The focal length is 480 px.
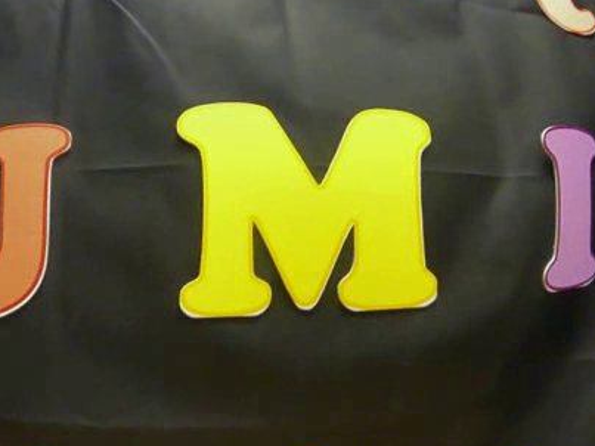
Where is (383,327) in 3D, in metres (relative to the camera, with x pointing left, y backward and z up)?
(-0.113, -0.582, -0.146)

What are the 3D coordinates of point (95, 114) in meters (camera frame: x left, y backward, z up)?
(0.249, -0.548, 0.164)

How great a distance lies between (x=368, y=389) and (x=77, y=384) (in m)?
0.376

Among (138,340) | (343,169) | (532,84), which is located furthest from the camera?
(532,84)

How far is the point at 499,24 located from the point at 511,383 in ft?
2.137

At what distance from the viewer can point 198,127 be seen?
56.1 cm

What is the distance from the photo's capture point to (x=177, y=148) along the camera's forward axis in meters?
0.557

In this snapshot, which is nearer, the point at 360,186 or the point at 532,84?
the point at 360,186

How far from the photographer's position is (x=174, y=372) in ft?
1.730

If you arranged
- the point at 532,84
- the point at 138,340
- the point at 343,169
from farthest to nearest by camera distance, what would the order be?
1. the point at 532,84
2. the point at 343,169
3. the point at 138,340

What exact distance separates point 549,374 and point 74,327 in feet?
2.367

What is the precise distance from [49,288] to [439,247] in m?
0.503

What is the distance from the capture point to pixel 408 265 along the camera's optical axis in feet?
1.956

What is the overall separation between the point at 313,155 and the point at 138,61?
269 mm

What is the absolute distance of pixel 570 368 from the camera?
2.204ft

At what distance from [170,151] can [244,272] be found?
190 millimetres

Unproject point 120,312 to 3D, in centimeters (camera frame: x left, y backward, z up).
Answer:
(20.8, -52.0, -12.0)

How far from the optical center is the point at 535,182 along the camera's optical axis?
648 mm

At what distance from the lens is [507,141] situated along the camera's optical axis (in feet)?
2.168

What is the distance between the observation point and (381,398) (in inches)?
23.19

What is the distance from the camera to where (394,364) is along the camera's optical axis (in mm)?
587

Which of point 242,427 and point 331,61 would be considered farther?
point 331,61

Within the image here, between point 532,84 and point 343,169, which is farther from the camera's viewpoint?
point 532,84
